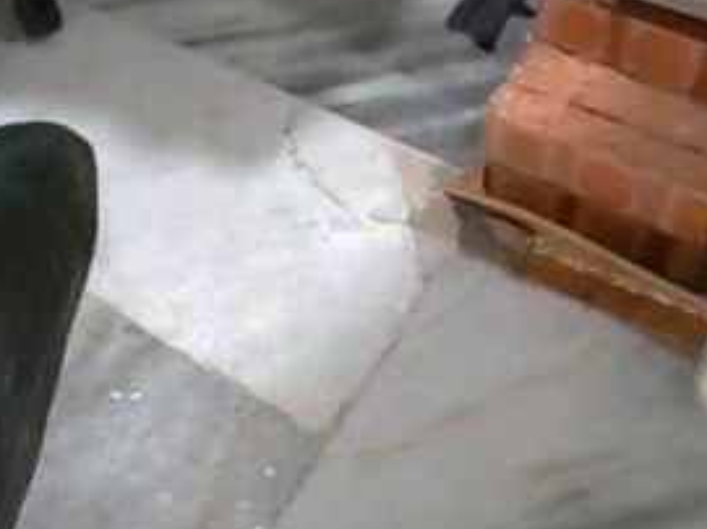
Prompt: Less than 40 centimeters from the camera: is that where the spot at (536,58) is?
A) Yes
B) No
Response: B) No

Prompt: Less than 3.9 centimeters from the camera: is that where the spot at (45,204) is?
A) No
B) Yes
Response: A) No

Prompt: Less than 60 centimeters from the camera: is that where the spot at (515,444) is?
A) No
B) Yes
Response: A) No

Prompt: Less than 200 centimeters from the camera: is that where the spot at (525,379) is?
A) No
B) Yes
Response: B) Yes

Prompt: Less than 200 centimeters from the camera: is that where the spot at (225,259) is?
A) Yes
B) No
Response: A) Yes

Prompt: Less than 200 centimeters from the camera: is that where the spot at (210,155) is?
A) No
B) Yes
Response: B) Yes

